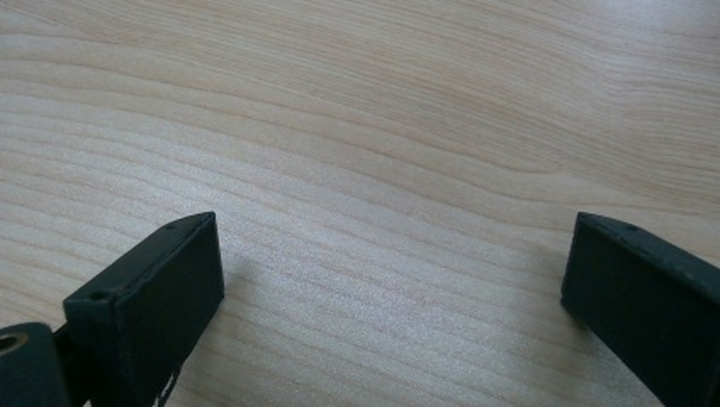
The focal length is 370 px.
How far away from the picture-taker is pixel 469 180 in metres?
0.113

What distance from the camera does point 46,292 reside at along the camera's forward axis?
0.098 metres

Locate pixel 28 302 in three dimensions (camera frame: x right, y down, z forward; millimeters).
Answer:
(-87, 26, 97)

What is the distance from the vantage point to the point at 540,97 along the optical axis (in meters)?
0.128

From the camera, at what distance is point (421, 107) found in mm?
126

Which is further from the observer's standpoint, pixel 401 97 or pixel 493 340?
pixel 401 97

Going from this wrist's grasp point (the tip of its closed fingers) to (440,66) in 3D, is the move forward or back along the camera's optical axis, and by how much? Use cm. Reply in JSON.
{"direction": "forward", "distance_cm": 2.3}

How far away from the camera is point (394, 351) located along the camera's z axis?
0.299 ft

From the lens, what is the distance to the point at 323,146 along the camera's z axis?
119 mm

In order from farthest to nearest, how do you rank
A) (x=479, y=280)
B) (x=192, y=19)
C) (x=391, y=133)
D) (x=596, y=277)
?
1. (x=192, y=19)
2. (x=391, y=133)
3. (x=479, y=280)
4. (x=596, y=277)

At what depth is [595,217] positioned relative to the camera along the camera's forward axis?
7.8 centimetres

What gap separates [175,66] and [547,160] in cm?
13.4

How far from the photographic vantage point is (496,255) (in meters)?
0.103

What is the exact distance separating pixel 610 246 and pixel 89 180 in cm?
14.0

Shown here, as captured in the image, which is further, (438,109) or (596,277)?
(438,109)

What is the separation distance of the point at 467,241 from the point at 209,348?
74 mm

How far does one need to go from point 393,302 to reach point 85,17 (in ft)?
0.540

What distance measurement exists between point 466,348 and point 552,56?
11.2 centimetres

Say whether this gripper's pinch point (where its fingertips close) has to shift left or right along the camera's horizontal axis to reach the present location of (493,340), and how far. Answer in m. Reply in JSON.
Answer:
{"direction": "right", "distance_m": 0.025}

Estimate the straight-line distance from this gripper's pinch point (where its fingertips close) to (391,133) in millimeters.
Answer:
31

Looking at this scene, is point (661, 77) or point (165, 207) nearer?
point (165, 207)

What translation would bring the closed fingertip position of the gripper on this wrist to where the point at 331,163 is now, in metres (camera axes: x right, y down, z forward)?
(-0.017, -0.019, 0.004)

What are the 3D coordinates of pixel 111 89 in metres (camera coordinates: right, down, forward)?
(-0.088, -0.041, 0.131)

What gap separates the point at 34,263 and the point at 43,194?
2.3 cm

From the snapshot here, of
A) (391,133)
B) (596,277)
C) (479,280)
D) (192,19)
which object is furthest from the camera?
(192,19)

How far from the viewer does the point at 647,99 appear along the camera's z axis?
12.8cm

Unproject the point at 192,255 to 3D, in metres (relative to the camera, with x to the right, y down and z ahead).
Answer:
(-0.033, 0.010, 0.072)
